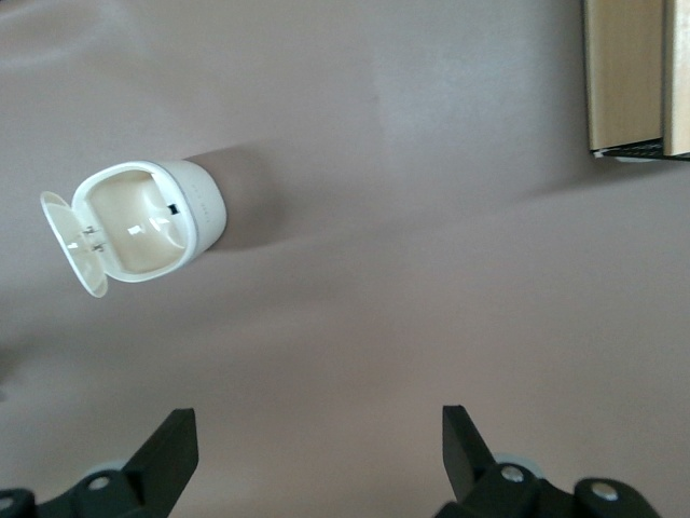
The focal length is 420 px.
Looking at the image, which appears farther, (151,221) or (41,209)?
(41,209)

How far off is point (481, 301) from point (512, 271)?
6.1 cm

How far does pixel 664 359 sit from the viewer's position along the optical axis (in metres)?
0.603

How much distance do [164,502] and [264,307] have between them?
0.513 metres

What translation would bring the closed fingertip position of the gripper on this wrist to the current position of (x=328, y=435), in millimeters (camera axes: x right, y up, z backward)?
(-25, -233, -521)

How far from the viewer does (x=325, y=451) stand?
2.247 feet

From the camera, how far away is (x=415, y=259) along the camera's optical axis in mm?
588

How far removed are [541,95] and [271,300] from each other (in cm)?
45.9

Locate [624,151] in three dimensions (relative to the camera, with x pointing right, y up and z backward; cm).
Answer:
(31.9, 12.5, -47.7)

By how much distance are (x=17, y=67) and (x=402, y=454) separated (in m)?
0.796

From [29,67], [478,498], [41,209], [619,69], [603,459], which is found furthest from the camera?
[603,459]

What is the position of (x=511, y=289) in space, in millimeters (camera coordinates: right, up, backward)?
(230, -43, -590)

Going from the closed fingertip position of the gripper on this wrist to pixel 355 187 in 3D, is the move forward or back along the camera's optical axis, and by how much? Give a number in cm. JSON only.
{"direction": "forward", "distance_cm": 41.2}

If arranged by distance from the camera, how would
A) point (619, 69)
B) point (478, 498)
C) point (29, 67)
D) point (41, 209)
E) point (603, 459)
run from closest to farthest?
1. point (478, 498)
2. point (619, 69)
3. point (29, 67)
4. point (41, 209)
5. point (603, 459)

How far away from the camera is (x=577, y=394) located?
0.627 meters

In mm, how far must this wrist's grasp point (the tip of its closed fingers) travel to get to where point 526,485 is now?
81

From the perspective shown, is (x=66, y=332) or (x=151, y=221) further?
(x=66, y=332)

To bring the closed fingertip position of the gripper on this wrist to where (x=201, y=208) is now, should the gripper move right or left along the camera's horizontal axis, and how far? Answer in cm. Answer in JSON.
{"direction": "left", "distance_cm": 16.6}

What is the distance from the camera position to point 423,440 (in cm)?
66.7

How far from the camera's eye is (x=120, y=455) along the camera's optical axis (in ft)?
2.354

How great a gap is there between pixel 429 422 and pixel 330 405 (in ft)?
0.524

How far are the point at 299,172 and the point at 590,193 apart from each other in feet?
1.281

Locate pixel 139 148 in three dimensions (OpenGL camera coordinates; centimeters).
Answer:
(-29.2, 15.5, -57.3)

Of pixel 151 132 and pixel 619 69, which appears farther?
pixel 151 132

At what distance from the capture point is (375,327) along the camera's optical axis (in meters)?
0.620

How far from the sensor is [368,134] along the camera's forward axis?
1.797ft

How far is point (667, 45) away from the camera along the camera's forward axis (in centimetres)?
35.8
